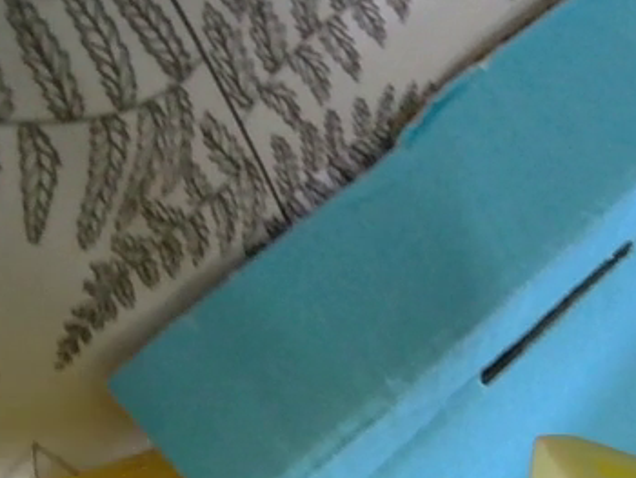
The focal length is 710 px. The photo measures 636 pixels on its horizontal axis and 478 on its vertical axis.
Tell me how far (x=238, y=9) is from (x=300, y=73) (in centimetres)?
1.1

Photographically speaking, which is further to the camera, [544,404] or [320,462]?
[544,404]

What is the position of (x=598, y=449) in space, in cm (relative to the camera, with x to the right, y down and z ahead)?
(3.4, 2.6, 8.5)

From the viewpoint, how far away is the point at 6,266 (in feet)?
0.21

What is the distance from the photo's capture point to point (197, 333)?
7.8 cm

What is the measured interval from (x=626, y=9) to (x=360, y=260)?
0.05 m

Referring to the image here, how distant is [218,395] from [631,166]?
6.2 cm

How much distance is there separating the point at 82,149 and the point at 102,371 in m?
0.03

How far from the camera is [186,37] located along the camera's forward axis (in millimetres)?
63

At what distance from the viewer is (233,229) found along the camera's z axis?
79 millimetres

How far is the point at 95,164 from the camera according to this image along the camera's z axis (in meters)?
0.06

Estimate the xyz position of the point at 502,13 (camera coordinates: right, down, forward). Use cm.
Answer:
(2.3, -2.8, 8.7)

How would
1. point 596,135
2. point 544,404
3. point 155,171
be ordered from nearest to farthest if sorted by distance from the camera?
point 155,171
point 596,135
point 544,404

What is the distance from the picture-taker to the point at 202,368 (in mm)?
78

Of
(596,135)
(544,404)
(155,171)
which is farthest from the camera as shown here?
(544,404)

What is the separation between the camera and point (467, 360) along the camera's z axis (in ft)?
0.30

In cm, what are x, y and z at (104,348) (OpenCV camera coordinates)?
(-2.3, 1.2, 7.7)

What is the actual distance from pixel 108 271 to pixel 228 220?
14 mm

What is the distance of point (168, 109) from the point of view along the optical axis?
0.07 m

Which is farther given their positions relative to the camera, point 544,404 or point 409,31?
point 544,404

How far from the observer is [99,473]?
83 millimetres

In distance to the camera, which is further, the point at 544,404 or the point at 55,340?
the point at 544,404

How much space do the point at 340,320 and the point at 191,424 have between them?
0.065ft
